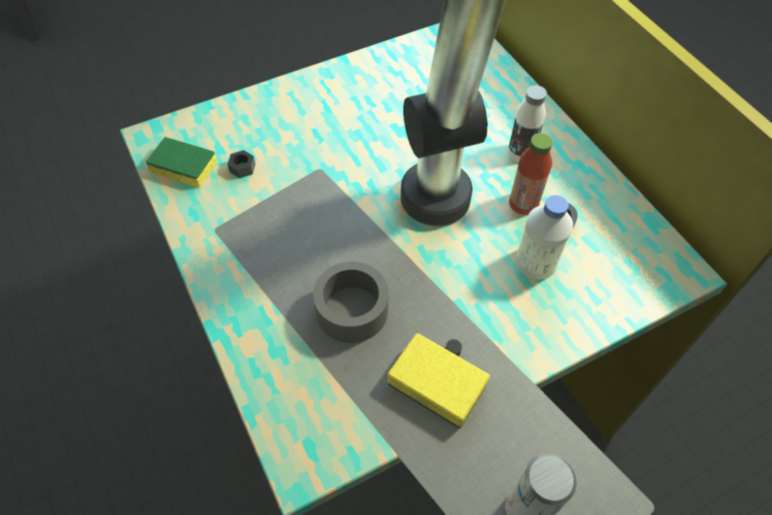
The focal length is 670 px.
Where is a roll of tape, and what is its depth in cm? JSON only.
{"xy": [347, 280], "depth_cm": 95.0}
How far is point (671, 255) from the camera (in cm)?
100.5
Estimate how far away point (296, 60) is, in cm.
227.1
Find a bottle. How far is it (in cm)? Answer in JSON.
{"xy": [527, 121], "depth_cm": 103.0}
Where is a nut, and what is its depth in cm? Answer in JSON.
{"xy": [240, 159], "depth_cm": 109.1}
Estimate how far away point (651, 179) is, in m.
1.060
